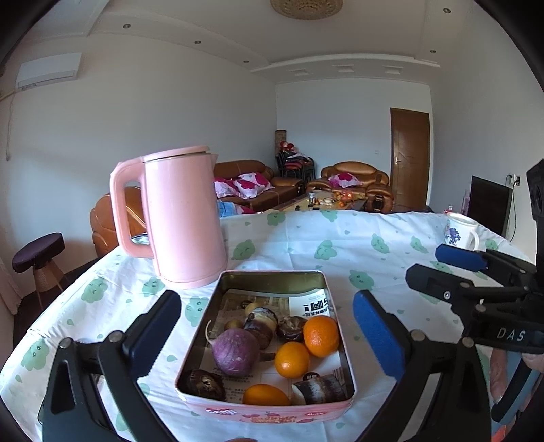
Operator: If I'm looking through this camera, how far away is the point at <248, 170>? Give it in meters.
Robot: Approximately 3.373 meters
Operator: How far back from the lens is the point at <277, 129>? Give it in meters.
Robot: Approximately 4.511 meters
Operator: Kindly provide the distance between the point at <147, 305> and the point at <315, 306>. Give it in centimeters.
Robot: Approximately 25.9 centimeters
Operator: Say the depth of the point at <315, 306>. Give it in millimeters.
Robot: Approximately 277 millimeters
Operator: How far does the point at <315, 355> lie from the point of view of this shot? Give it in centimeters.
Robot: Approximately 18.0 centimeters
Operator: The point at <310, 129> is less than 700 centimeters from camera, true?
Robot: Yes
